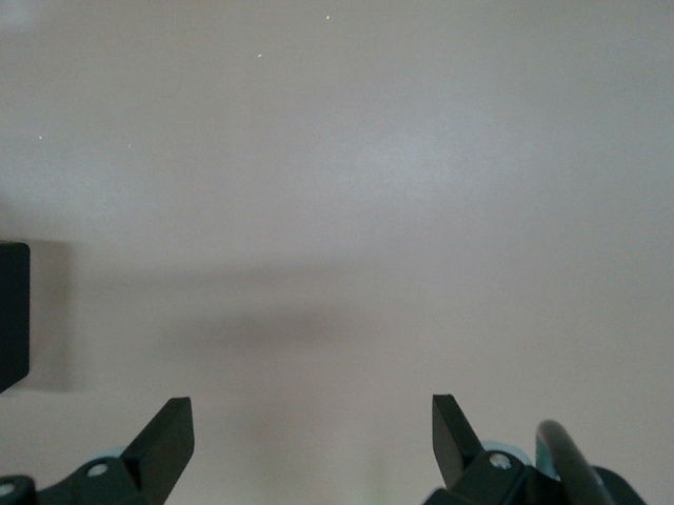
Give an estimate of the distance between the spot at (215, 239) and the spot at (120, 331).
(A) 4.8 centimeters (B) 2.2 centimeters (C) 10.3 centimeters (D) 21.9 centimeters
D
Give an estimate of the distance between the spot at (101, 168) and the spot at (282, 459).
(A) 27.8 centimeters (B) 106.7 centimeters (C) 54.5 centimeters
C
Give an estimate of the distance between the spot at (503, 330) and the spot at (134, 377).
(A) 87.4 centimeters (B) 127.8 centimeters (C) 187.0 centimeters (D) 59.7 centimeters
D
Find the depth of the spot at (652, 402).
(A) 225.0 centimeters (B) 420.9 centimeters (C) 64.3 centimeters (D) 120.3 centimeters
C
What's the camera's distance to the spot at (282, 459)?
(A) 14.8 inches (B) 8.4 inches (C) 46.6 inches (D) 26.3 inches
D
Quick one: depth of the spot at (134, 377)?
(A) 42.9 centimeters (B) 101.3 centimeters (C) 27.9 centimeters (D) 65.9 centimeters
D
